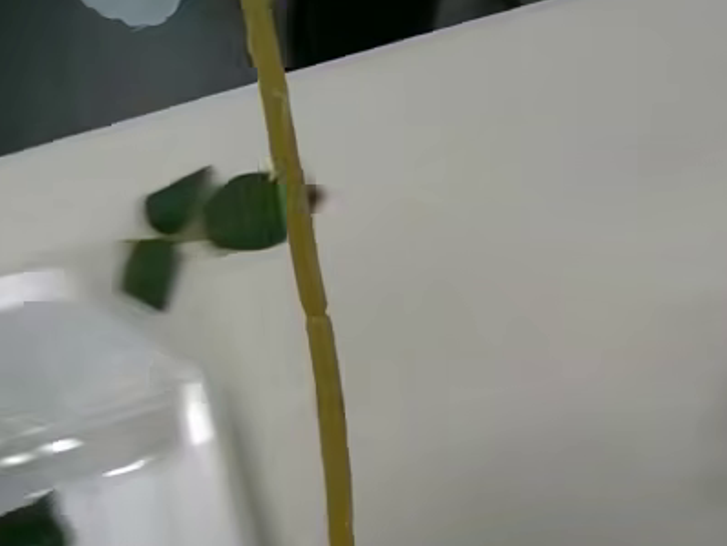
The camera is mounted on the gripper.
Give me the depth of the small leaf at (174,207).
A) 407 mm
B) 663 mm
A)
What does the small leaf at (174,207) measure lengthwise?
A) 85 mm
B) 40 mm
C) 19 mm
B)
